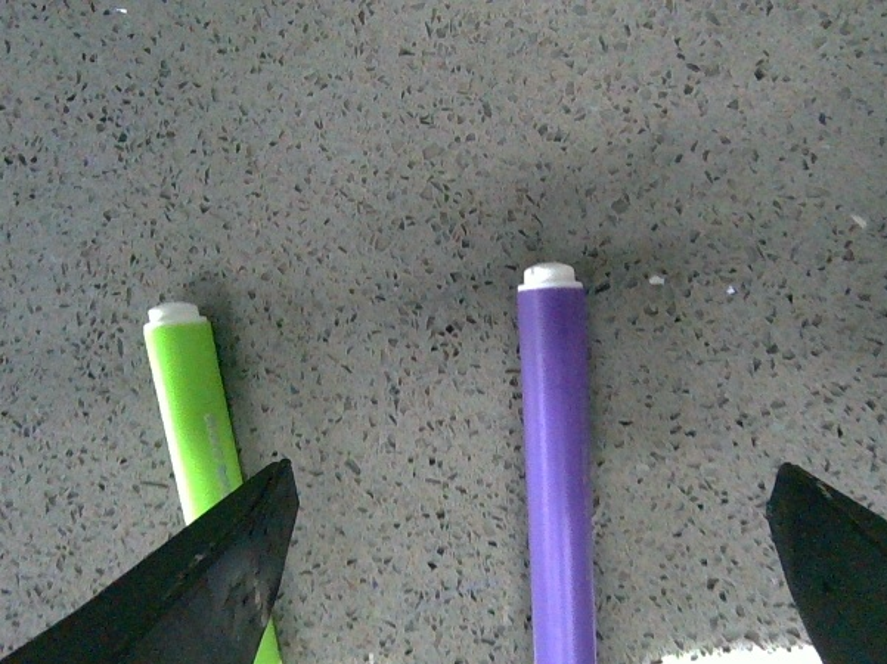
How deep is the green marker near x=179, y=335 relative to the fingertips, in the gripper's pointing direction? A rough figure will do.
2 in

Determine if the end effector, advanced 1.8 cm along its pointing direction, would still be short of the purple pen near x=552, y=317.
yes

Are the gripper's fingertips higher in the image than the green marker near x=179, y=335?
no

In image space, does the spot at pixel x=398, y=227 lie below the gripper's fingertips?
no

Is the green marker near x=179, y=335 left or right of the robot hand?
left

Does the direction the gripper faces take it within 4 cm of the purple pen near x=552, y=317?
yes

